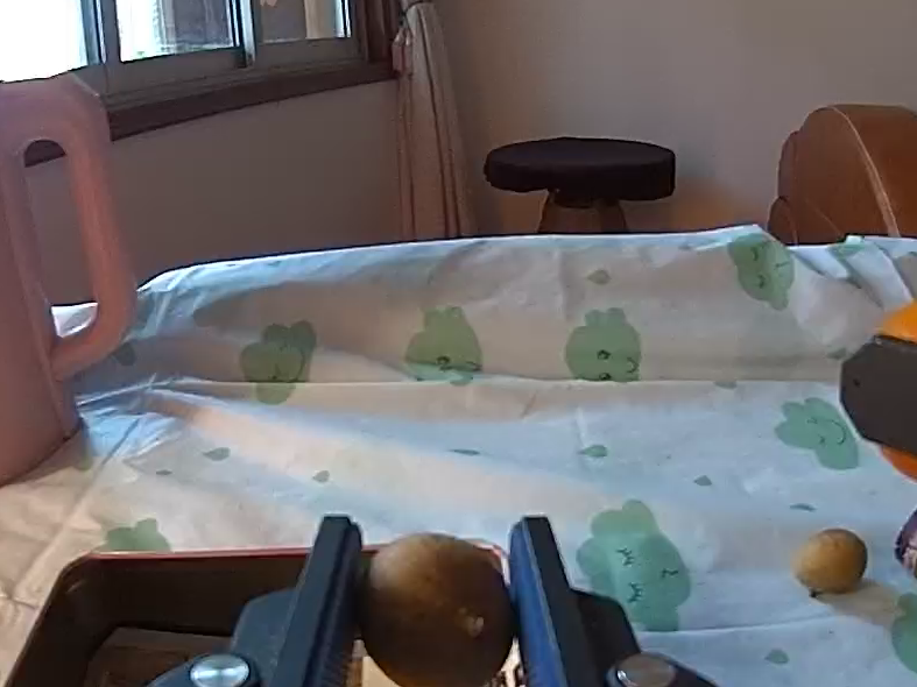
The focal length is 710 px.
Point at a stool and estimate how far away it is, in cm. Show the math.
Pixel: (578, 174)
Edges: (489, 185), (675, 185)
Apparent span = 675 - 489 = 186 px
True span ~ 55.8 cm
Distance = focal length * true span / apparent span = 710 * 55.8 / 186 = 213.0 cm
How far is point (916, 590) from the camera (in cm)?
22.1
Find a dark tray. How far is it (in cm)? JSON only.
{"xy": [71, 609], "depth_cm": 20.6}
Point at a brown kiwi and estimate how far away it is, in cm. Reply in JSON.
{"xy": [436, 615], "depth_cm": 10.0}
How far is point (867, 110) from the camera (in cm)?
129.8
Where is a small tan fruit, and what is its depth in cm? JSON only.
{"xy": [831, 561], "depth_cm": 22.5}
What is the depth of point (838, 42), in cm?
195.7
